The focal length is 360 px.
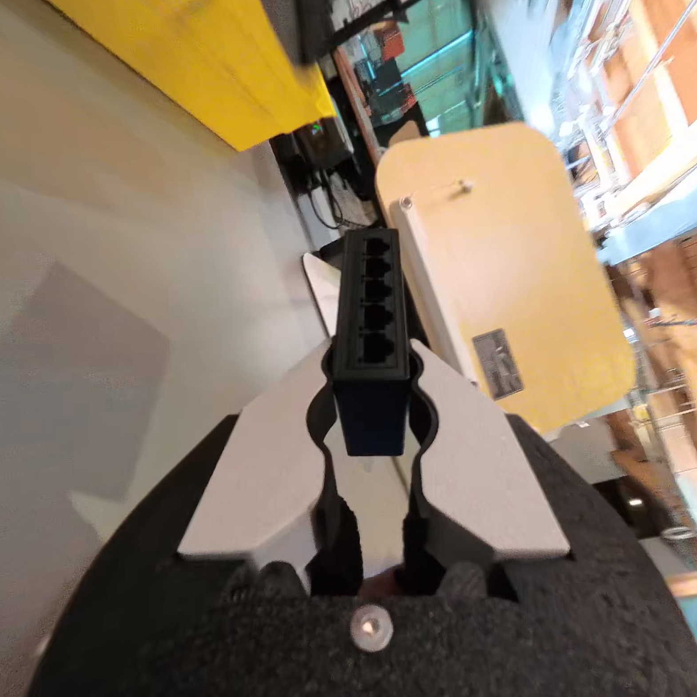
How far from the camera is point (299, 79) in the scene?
0.310 metres

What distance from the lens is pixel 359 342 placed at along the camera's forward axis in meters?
0.117

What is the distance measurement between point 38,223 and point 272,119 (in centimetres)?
24.4

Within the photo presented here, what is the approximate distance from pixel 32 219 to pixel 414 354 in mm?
167

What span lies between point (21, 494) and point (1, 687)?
51 mm

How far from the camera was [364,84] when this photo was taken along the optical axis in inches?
117.81

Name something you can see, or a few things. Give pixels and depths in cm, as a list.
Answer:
- yellow bin (171,35): 25.5 cm
- tan wooden board (505,276): 38.8 cm
- black switch (373,322): 13.2 cm
- grey table (88,229): 18.8 cm

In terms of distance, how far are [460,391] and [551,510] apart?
0.136 feet

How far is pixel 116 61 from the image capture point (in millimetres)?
264

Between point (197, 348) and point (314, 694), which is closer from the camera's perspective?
point (314, 694)

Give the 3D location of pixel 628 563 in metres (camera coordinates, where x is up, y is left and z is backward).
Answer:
(-0.037, -0.048, -0.054)

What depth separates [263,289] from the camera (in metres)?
0.322

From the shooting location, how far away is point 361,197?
3.160 meters

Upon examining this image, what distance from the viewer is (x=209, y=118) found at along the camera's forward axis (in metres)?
0.332

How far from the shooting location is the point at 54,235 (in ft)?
0.558

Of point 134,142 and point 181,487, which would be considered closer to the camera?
point 181,487

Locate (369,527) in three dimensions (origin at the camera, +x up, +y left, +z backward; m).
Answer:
(-0.169, -0.021, -0.319)
